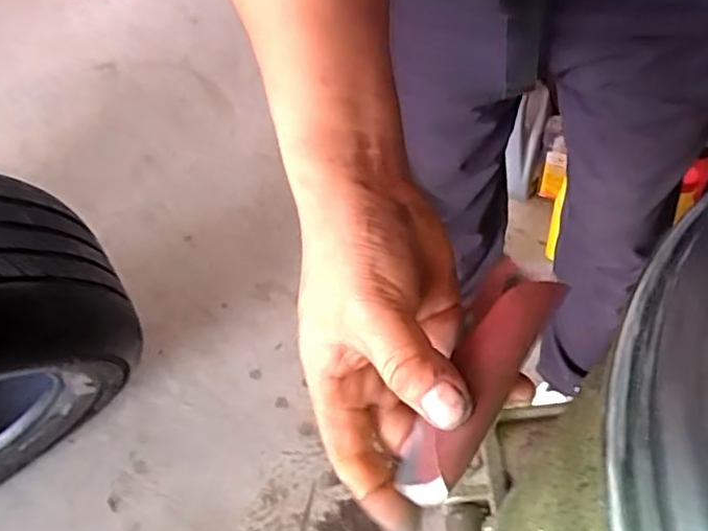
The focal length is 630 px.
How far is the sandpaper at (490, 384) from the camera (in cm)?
27.1
